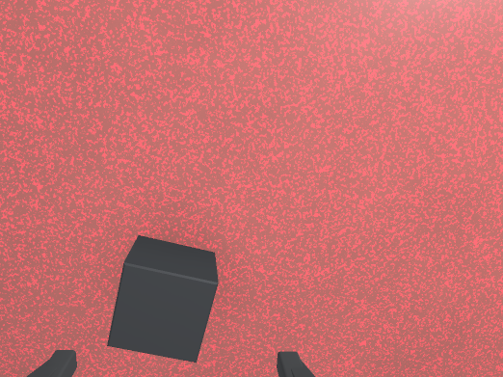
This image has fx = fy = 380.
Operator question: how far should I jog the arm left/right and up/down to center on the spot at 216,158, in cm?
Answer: Aligning the claw with the spot at 216,158 in the gripper's own frame takes 1.4 centimeters to the right and 5.2 centimeters up.
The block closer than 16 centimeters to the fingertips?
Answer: yep
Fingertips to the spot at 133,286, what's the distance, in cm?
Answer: The spot at 133,286 sits 9.8 centimeters from the gripper's fingertips.
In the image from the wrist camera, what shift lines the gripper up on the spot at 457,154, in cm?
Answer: Getting the TCP in line with the spot at 457,154 takes 18.0 centimeters to the right and 5.3 centimeters up.
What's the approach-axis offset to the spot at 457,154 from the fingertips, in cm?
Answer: The fingertips would come level with the spot at 457,154 after a forward move of 15.2 centimeters.
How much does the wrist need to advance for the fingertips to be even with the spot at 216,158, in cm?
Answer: The fingertips would come level with the spot at 216,158 after a forward move of 14.7 centimeters.
